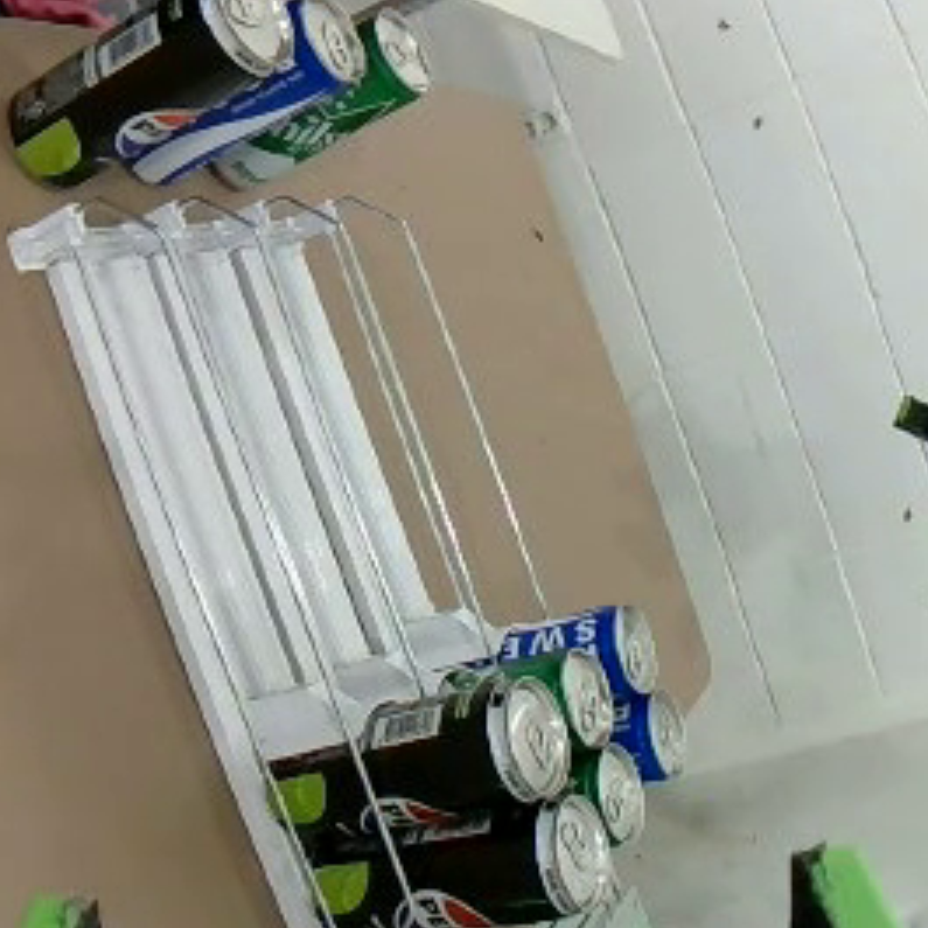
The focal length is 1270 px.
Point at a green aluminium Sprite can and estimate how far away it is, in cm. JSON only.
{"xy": [572, 670], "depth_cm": 60.5}
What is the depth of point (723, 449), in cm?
221.7
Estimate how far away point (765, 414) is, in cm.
217.2
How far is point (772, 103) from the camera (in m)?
2.067
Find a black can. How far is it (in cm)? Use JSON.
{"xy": [516, 863], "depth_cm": 52.8}
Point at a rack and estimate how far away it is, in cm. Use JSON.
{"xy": [197, 316], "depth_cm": 63.9}
